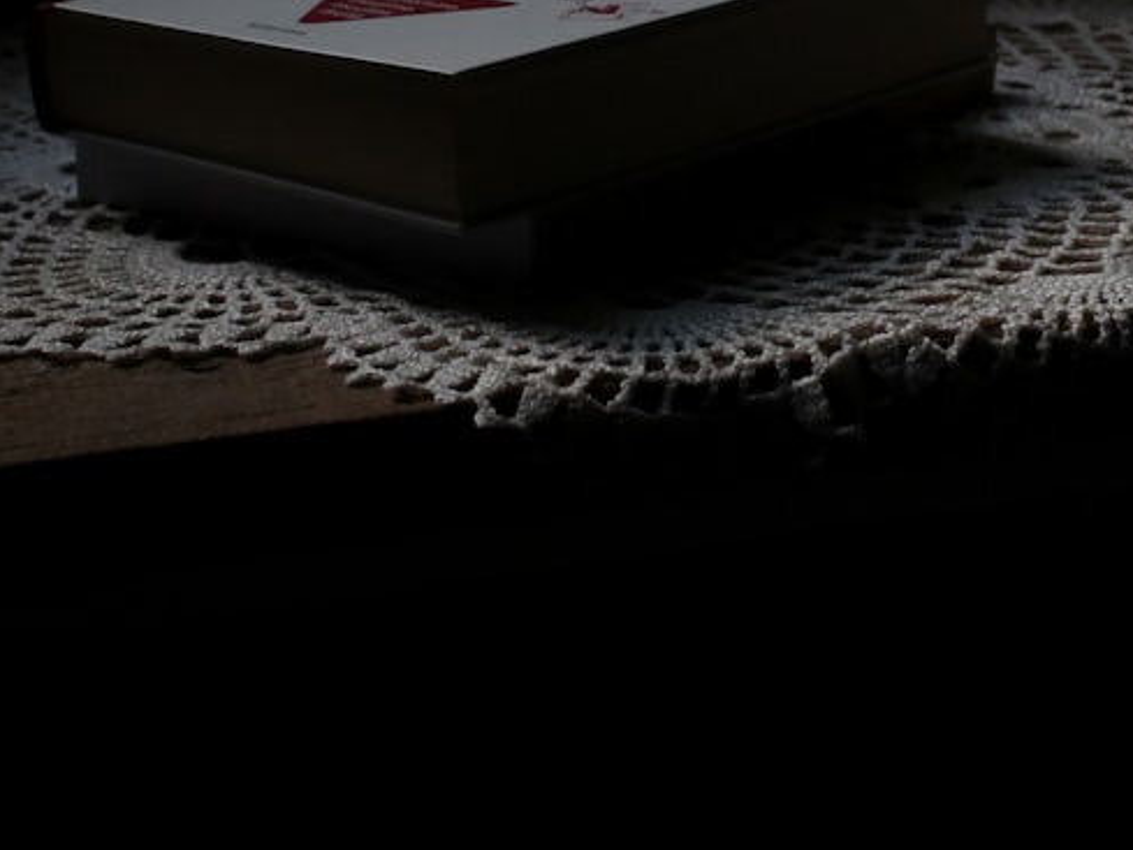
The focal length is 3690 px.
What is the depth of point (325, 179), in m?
0.946
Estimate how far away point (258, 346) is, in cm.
89.8
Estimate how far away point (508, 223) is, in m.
0.926
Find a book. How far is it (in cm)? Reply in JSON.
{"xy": [510, 61], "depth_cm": 91.5}
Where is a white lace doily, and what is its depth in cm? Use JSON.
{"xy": [802, 306], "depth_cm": 91.5}
